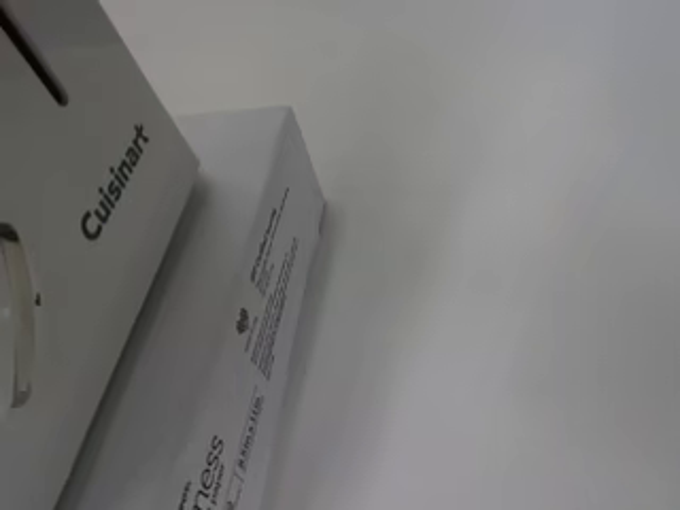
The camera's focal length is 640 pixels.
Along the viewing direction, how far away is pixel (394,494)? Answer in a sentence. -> The distance between the lens and pixel (394,494) is 20.2 cm.
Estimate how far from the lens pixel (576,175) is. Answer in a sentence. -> The camera sees pixel (576,175) at a depth of 26.7 cm.
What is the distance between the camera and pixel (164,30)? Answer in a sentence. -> The range from the camera to pixel (164,30) is 44.8 cm.
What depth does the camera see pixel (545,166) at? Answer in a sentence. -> The camera's distance to pixel (545,166) comes out to 27.4 cm.
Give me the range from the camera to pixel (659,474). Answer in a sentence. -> Pixel (659,474) appears at a camera distance of 18.6 cm.
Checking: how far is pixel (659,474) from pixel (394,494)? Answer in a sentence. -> A string stretched from pixel (659,474) to pixel (394,494) would measure 7.7 cm.
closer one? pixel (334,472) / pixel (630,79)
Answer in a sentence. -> Of pixel (334,472) and pixel (630,79), the camera is closer to pixel (334,472).
